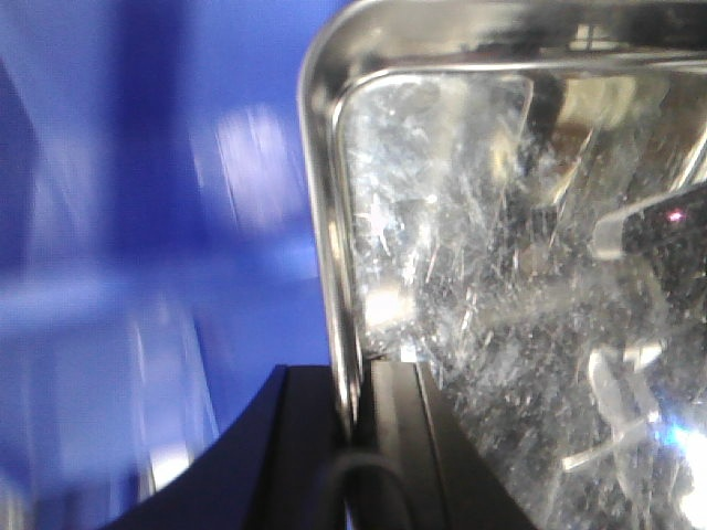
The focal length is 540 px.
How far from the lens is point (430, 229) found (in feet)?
0.48

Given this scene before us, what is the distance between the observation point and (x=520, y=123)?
6.09 inches

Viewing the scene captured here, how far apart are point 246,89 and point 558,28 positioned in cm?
37.1

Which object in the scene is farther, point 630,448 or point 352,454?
point 630,448

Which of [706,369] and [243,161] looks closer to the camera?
[706,369]

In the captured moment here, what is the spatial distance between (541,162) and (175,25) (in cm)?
36.0

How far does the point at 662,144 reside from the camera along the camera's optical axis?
165 millimetres

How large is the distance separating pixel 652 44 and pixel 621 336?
0.277 ft

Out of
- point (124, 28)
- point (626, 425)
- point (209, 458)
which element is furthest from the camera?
point (124, 28)

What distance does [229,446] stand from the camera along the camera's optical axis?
8.0 centimetres

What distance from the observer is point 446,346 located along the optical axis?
14.4 centimetres

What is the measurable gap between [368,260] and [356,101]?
0.04 m

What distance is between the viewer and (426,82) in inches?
5.75

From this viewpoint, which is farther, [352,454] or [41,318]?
[41,318]

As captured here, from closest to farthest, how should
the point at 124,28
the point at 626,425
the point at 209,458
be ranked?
the point at 209,458 → the point at 626,425 → the point at 124,28

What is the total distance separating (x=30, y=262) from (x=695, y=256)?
415mm

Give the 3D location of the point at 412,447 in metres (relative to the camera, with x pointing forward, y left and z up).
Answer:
(0.082, -0.011, -0.031)

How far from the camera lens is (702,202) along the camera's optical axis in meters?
0.17

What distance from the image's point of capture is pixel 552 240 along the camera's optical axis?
156 millimetres

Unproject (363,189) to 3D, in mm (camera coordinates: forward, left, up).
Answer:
(142, -6, 13)

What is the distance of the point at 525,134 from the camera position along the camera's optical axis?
0.15 metres

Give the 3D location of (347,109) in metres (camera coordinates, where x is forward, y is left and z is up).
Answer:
(0.143, -0.002, 0.034)

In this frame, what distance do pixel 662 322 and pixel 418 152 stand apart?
0.291 feet
